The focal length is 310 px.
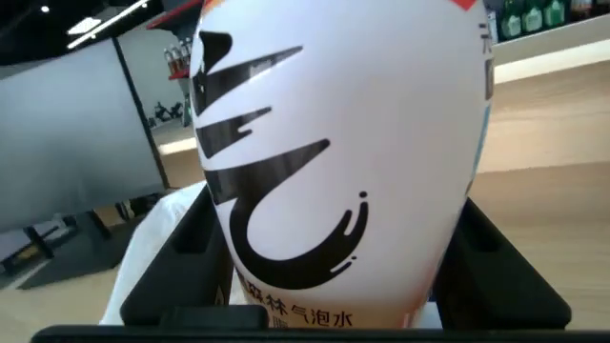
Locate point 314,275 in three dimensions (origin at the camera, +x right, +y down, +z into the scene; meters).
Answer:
(0.003, 0.024, 0.073)

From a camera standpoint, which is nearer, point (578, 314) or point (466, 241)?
point (466, 241)

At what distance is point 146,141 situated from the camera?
1.938 feet

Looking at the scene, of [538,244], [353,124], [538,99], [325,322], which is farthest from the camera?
[538,99]

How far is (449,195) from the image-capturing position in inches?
2.72

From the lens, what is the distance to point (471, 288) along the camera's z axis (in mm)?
74

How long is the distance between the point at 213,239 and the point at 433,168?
6.0cm

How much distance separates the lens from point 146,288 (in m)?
0.073

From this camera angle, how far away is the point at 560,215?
34.7 cm

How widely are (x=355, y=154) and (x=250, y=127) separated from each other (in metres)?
0.022

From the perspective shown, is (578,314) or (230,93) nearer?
(230,93)

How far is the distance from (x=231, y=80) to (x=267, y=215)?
0.029 m

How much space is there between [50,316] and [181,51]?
1.712 meters

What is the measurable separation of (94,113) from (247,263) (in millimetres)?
676

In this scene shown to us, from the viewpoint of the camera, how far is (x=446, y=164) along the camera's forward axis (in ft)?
0.213

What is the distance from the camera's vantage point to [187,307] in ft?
0.217

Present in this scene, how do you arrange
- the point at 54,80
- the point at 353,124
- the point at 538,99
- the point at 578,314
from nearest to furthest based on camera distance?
the point at 353,124, the point at 578,314, the point at 538,99, the point at 54,80

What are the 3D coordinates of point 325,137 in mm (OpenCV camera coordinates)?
(4, -7, 60)

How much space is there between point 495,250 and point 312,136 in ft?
0.196

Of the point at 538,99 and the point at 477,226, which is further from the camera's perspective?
the point at 538,99

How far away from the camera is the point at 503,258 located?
78mm

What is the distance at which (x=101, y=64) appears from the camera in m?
0.568

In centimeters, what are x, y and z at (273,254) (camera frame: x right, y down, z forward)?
(-0.7, 1.9, 7.3)
